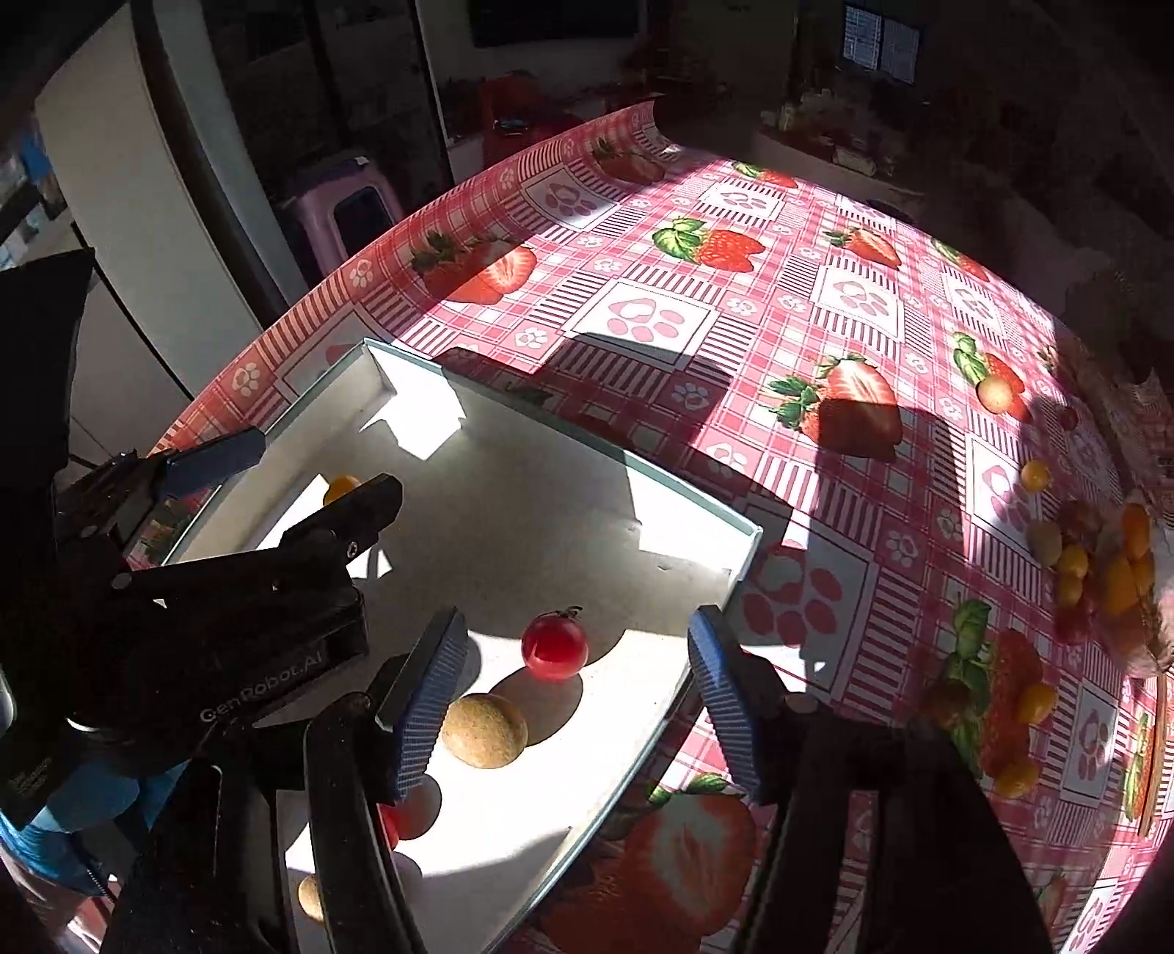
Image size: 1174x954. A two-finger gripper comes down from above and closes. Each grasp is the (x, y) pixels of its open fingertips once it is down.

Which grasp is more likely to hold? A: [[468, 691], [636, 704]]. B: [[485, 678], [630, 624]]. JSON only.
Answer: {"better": "B", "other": "slips"}

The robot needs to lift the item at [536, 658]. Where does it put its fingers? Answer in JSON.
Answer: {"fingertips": [[503, 680], [610, 623]]}

